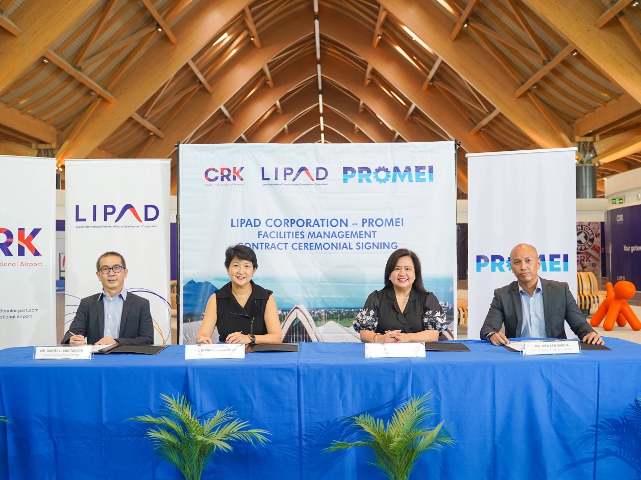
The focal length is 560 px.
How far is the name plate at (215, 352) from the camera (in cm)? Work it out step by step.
Edges: (185, 351), (245, 350)
True span ≈ 24.8 cm
Span in pixels = √((245 − 185)² + (351 − 350)²) = 60 px
Distance from the camera = focal length × true span / span in pixels = 560 × 24.8 / 60 = 231.5 cm
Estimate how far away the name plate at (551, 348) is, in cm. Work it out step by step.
Edges: (522, 349), (579, 347)
True span ≈ 23.6 cm
Span in pixels = √((579 − 522)² + (349 − 347)²) = 57 px
Distance from the camera = focal length × true span / span in pixels = 560 × 23.6 / 57 = 231.9 cm
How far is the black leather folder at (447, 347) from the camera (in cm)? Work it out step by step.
Edges: (425, 347), (469, 347)
True span ≈ 19.3 cm
Span in pixels = 469 − 425 = 44 px
Distance from the camera = focal length × true span / span in pixels = 560 × 19.3 / 44 = 245.6 cm
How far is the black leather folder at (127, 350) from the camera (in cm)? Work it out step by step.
Edges: (93, 352), (170, 345)
True span ≈ 34.1 cm
Span in pixels = √((170 − 93)² + (352 − 345)²) = 77 px
Distance from the camera = focal length × true span / span in pixels = 560 × 34.1 / 77 = 248.0 cm
